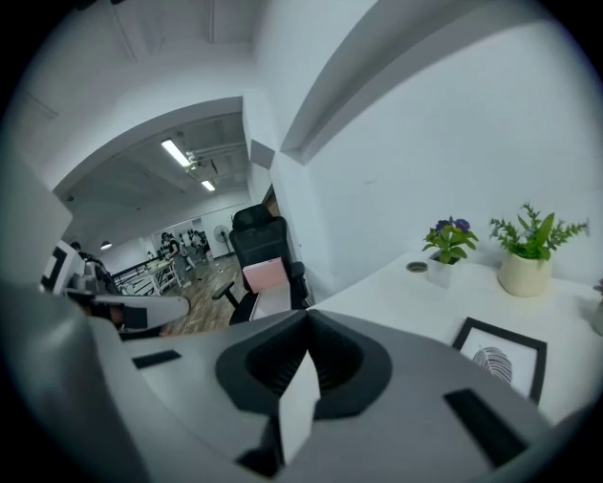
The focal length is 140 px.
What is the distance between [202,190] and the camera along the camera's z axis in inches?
163.32

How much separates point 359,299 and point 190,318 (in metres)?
2.464

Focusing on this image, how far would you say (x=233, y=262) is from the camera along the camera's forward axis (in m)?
4.393

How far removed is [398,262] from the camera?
1.369 ft

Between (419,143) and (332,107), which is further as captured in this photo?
(332,107)

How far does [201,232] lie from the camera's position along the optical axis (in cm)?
444.5

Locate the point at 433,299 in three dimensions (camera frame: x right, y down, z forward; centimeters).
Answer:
(27.5, 12.5, 22.4)

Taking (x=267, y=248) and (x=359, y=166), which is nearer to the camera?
(x=359, y=166)

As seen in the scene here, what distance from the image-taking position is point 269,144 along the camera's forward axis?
927mm

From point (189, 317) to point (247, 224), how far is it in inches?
74.53

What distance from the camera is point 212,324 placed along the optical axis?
4.969ft

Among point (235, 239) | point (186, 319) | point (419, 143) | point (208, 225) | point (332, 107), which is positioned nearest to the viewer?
point (419, 143)

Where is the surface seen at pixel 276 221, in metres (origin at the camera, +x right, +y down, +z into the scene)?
(-0.207, -0.167, 1.178)

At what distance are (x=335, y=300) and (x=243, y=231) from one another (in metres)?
1.021

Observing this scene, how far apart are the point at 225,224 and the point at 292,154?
14.129 ft

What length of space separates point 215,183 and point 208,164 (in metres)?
1.301

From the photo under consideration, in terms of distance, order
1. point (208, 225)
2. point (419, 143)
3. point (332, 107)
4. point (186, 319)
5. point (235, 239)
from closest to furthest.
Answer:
point (419, 143) → point (332, 107) → point (235, 239) → point (186, 319) → point (208, 225)

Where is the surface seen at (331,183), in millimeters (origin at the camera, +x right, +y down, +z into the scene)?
(172, -341, 791)

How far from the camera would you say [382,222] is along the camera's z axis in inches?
21.44

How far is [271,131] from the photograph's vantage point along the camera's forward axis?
2.975 ft

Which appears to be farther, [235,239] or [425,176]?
[235,239]

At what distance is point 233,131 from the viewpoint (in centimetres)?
251.8

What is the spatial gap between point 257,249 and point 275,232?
20.3 cm
